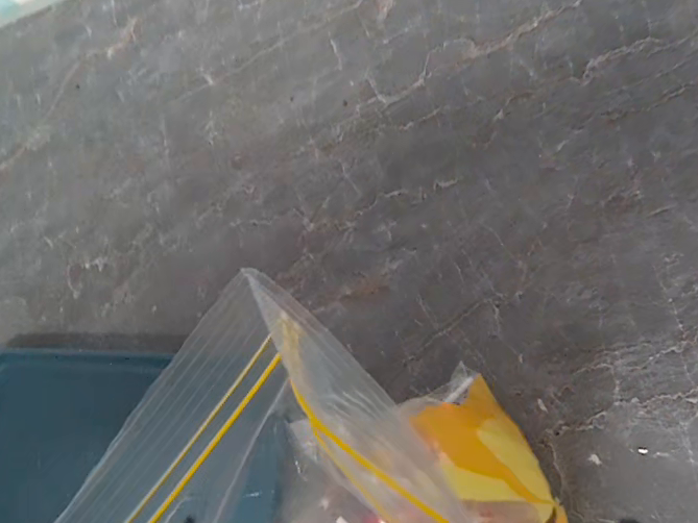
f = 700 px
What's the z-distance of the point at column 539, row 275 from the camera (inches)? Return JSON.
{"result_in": 11}

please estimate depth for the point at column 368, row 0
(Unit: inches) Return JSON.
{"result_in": 14}

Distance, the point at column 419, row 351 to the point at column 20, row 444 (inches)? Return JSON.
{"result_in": 10}

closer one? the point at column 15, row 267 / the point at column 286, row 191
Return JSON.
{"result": "point at column 286, row 191"}

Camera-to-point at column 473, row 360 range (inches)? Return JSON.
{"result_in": 12}

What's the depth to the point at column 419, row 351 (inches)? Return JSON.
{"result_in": 12}

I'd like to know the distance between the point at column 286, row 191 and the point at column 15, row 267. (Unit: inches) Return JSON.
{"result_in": 9}

